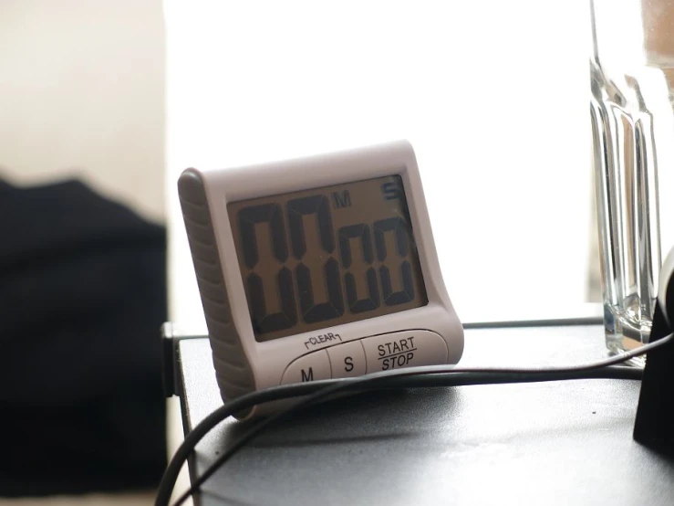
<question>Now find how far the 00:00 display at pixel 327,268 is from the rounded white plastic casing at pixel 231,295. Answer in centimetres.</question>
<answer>about 3.1 cm</answer>
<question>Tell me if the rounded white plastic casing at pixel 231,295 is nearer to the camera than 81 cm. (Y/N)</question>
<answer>Y</answer>
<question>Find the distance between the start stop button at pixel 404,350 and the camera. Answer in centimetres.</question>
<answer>about 35.7 cm</answer>
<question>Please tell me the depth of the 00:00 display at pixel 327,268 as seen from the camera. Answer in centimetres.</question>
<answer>about 35.7 cm</answer>
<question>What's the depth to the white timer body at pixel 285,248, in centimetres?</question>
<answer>about 35.1 cm</answer>
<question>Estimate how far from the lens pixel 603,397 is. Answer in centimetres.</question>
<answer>about 35.5 cm</answer>
